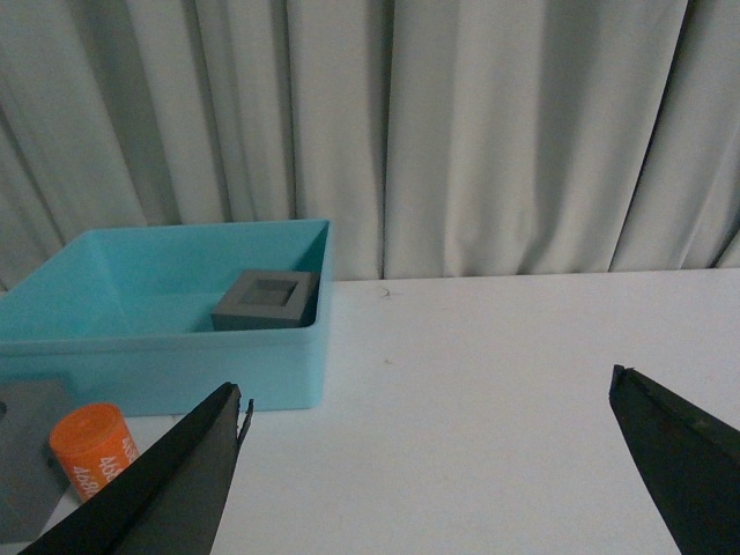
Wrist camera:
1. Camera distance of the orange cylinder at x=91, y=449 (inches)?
12.5in
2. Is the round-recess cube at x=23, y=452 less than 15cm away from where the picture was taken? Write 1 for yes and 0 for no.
0
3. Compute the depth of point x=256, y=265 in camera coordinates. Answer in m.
0.610m
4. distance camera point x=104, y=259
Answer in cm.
59.8cm
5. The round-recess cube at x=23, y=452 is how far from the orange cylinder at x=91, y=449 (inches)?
2.4in
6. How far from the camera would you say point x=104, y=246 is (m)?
0.591m
